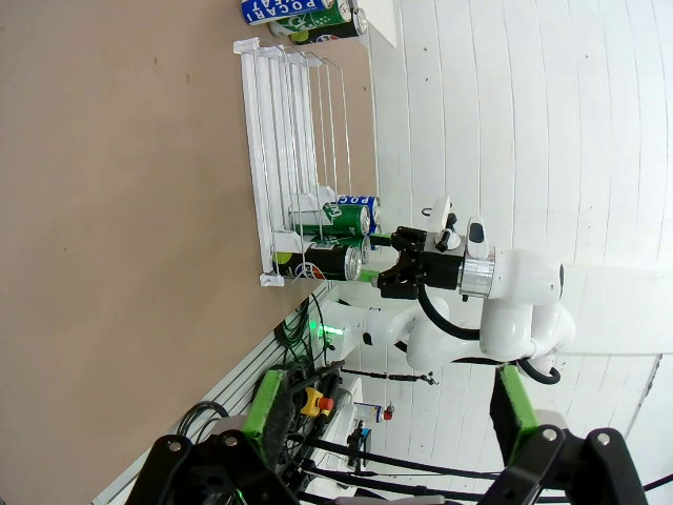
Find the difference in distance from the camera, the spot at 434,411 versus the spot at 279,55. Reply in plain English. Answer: The gap is 70.2 inches.
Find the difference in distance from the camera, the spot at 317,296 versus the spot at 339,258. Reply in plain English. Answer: The gap is 23.4 inches.
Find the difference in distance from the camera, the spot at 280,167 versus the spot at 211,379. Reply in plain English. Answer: The gap is 5.0 inches.
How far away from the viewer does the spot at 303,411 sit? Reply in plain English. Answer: Depth: 40.5 inches.
